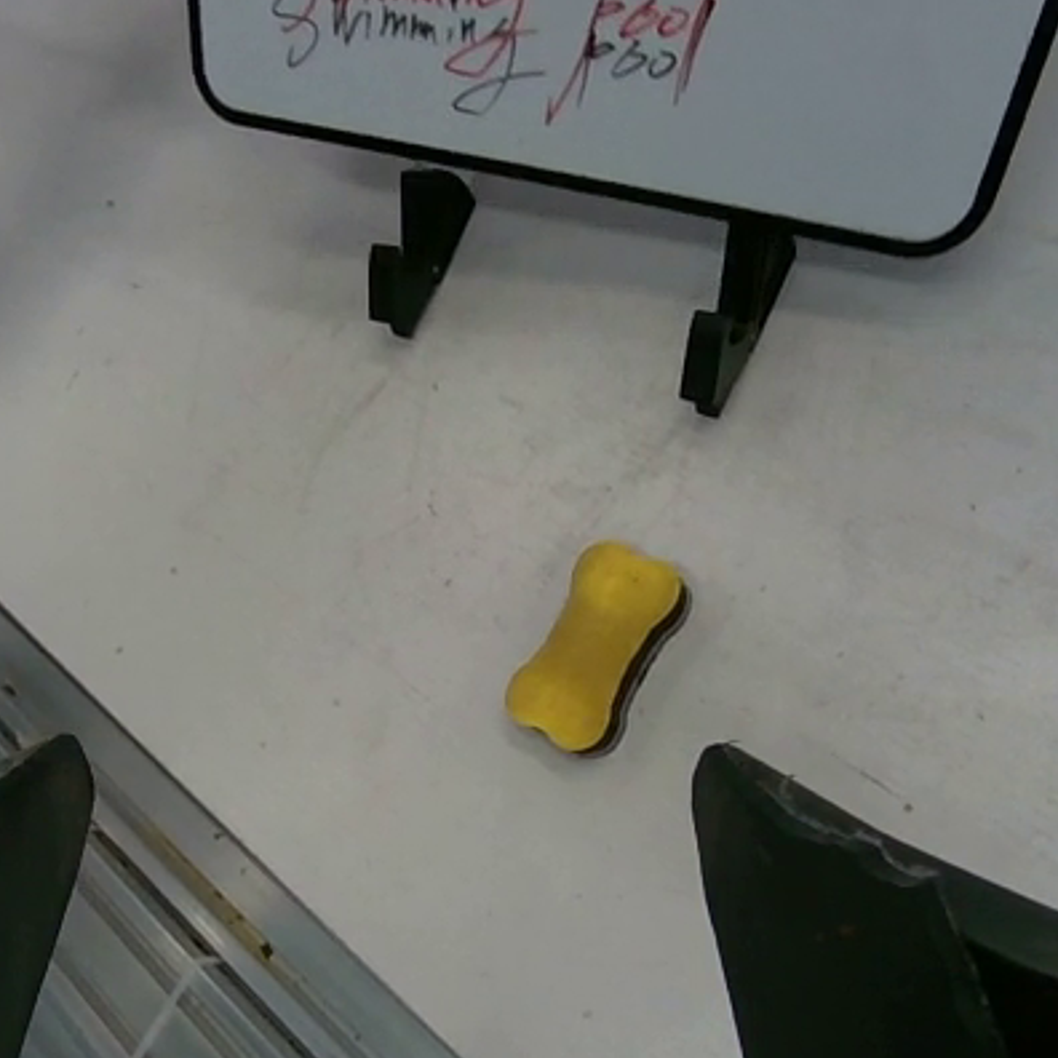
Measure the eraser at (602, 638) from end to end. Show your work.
Real size ≈ 7.2 cm
Opposite edges: (548, 738), (649, 555)
Apparent size = √((649 − 548)² + (738 − 555)²) = 209 px
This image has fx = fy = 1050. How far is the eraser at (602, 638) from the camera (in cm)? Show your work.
Depth = focal length × real size / apparent size = 1050 × 7.2 / 209 = 36.2 cm
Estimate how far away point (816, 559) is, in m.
0.352
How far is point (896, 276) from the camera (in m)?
0.366
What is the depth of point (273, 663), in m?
0.445
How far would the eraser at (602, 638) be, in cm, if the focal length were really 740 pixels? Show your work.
Depth = focal length × real size / apparent size = 740 × 7.2 / 209 = 25.5 cm
